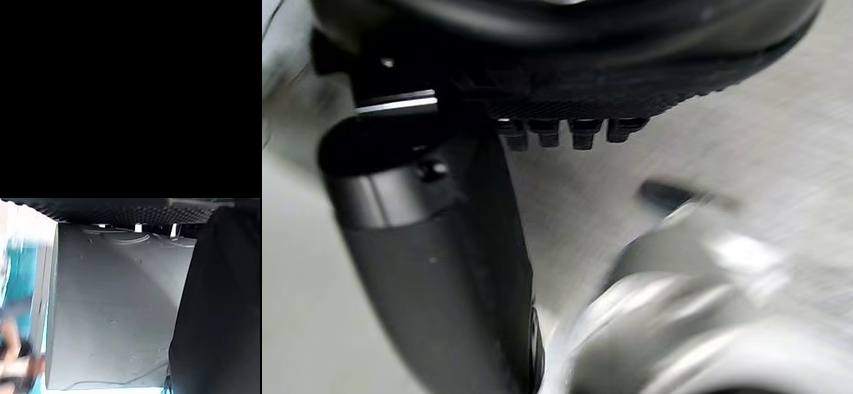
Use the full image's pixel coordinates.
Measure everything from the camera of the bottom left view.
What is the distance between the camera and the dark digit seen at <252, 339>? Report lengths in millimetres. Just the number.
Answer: 44
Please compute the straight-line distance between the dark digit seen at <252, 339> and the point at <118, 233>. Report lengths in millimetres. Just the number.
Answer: 65
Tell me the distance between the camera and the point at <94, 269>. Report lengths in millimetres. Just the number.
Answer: 90
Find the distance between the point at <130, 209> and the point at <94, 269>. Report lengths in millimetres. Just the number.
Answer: 31
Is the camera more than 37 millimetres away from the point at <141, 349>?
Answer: Yes
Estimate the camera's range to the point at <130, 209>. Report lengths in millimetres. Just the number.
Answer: 67
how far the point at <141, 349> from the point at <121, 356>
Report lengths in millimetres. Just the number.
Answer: 8
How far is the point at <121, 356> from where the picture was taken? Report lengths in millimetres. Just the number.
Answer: 88
